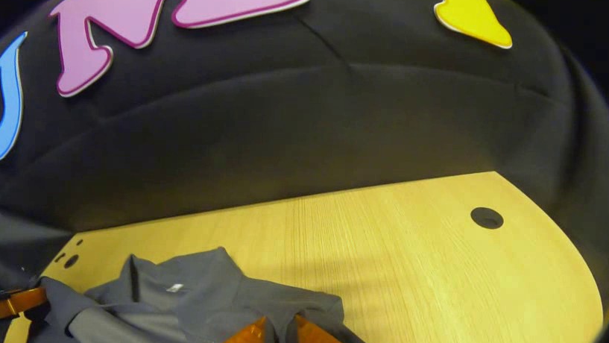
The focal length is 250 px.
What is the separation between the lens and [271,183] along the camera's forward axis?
370 mm

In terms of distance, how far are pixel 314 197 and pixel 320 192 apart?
0.01 metres

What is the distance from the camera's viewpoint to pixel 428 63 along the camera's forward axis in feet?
0.84

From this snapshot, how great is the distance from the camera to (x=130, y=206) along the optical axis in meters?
0.36

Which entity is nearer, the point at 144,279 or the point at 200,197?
the point at 144,279

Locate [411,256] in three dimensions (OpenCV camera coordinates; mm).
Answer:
(129, 104, 244)

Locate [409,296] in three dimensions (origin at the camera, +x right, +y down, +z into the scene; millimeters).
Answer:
(112, 134, 193)

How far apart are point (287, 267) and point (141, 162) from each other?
28.0 centimetres

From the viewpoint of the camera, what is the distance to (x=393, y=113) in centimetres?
30.6

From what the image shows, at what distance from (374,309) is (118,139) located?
1.340 feet

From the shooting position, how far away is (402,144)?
1.116 ft

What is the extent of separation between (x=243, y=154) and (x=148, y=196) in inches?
7.95

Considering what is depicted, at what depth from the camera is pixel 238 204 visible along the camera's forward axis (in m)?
0.40

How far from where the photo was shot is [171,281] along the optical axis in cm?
24.0

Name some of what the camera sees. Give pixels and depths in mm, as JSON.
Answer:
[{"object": "worktop", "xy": [452, 292], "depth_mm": 181}]

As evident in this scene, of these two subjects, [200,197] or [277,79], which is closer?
[277,79]

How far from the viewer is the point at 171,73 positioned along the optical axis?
234mm

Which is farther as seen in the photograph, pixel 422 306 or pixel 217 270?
pixel 217 270
